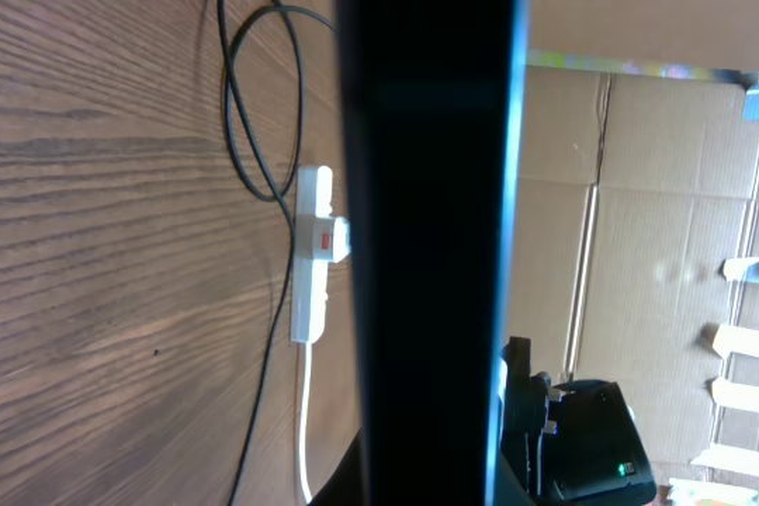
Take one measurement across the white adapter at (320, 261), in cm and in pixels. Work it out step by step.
Physical size ≈ 20.7 cm
Opposite edges: (317, 339), (325, 165)
Size in pixels = √((325 − 317)² + (339 − 165)²) = 174 px
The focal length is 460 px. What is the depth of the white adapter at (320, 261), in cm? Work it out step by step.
Depth = focal length × physical size / size in pixels = 460 × 20.7 / 174 = 54.7 cm
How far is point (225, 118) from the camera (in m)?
0.344
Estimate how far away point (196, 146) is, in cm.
31.0
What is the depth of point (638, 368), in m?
0.923
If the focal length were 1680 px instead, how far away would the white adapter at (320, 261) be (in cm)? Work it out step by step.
Depth = focal length × physical size / size in pixels = 1680 × 20.7 / 174 = 199.9 cm
